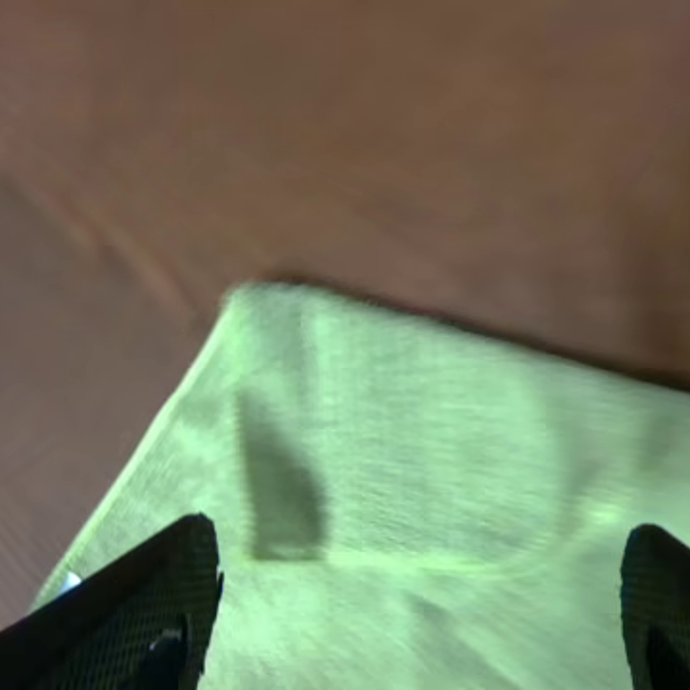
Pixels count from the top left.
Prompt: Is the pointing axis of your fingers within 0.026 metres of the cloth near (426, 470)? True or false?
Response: false

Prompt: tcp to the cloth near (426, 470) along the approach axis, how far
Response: ~10.0 centimetres

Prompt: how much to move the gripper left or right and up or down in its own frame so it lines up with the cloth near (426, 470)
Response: 0.2 centimetres right; 5.4 centimetres down

